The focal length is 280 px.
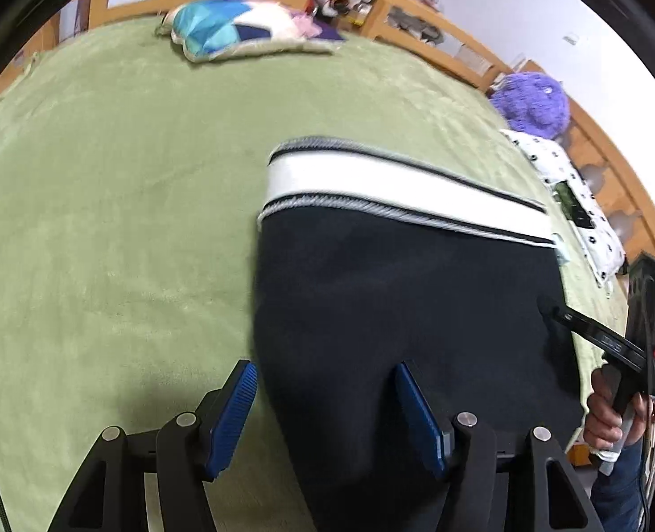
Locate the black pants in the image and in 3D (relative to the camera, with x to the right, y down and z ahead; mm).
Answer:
[397, 307], at (37, 21, 140)

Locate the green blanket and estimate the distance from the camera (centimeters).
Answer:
[108, 209], 16.5 centimeters

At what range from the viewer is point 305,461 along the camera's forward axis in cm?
10.3

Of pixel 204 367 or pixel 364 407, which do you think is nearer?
pixel 364 407

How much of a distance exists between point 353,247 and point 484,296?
0.099m

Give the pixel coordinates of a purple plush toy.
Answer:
[531,104]

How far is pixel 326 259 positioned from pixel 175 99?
0.308 meters

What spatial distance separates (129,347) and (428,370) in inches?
6.77

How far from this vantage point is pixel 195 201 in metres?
0.195

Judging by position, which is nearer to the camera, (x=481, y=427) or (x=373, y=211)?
(x=481, y=427)

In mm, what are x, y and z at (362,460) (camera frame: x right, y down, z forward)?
(16, 84, 96)

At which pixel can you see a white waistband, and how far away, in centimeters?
(389,186), 16.7 centimeters

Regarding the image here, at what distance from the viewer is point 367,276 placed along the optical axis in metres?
0.143

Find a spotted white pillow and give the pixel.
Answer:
(571, 195)

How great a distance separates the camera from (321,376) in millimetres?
113

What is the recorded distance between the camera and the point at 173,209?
7.28 inches

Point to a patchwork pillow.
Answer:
(241, 30)

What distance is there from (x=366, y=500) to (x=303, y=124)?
349mm

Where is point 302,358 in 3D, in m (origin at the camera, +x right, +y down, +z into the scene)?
(-0.011, 0.041, 0.118)

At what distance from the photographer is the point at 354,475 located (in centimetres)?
9.3

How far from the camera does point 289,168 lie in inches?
6.03

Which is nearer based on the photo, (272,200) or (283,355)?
(283,355)

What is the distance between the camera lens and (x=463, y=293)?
0.160 metres
